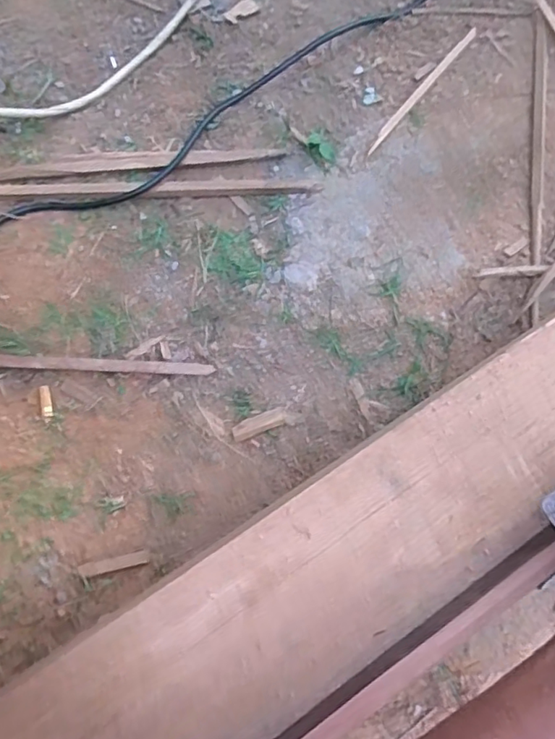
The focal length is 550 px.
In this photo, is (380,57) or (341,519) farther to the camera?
(380,57)

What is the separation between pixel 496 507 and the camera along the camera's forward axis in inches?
16.46

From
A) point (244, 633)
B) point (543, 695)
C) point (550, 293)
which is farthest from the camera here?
point (550, 293)

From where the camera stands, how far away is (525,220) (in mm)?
567

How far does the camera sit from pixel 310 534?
0.411m

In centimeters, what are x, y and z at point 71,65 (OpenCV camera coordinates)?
(-21.8, -32.3, 60.1)

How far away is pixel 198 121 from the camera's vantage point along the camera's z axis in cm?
59.3

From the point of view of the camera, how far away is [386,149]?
1.929ft

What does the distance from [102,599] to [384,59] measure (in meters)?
0.618

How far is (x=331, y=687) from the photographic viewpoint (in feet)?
1.277

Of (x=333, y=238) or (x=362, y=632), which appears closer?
(x=362, y=632)

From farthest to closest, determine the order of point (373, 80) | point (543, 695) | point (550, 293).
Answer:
1. point (373, 80)
2. point (550, 293)
3. point (543, 695)

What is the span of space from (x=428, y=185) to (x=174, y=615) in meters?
0.469

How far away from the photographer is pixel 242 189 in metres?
0.573

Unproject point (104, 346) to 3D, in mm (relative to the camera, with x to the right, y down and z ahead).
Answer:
(-160, -21, 519)

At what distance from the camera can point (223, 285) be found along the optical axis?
546mm

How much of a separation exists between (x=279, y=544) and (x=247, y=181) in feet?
1.202

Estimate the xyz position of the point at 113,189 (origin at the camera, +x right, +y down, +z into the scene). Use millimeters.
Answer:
(-164, -180, 563)

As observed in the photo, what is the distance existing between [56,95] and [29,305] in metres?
0.232

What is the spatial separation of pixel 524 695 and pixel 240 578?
0.196 metres

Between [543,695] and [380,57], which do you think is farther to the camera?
[380,57]

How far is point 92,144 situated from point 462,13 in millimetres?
433

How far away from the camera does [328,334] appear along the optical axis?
0.532m
